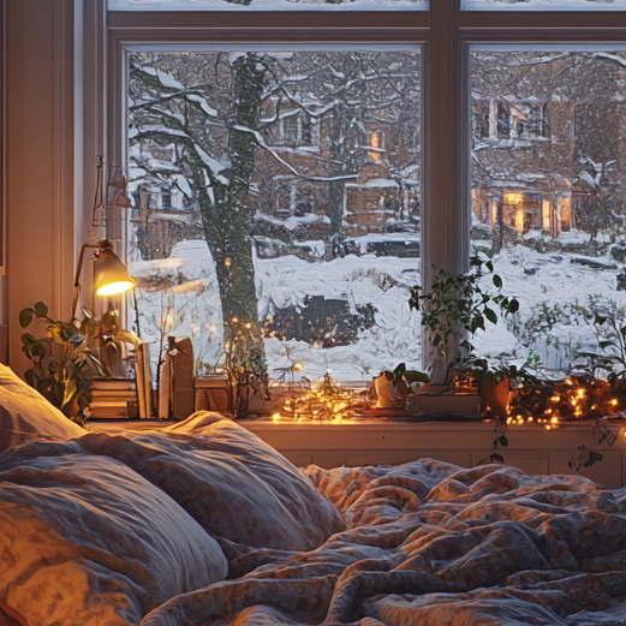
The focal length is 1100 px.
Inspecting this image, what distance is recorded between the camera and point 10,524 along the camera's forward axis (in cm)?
174

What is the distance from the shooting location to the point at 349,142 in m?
3.95

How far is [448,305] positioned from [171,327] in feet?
3.22

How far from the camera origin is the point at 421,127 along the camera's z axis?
3.92 metres

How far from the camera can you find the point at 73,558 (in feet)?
5.72

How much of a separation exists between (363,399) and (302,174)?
834mm

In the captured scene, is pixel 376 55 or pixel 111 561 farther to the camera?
pixel 376 55

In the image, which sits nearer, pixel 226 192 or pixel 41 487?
pixel 41 487

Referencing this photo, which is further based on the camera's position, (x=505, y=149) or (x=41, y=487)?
(x=505, y=149)

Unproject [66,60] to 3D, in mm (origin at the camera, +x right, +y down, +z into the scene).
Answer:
(-821, -848, 3819)

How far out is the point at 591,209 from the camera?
3873 millimetres

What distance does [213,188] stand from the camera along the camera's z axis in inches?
157

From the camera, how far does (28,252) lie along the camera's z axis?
12.5ft

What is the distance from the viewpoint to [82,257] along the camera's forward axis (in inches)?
145

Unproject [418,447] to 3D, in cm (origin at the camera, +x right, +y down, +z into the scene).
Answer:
(34, 43, 353)

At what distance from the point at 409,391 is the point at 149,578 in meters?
1.93

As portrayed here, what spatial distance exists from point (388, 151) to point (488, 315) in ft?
2.36

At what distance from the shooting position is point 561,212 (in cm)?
388

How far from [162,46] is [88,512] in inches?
98.5

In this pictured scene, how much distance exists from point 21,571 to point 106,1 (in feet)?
8.85

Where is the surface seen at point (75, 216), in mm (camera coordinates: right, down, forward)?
(-798, -324, 3831)
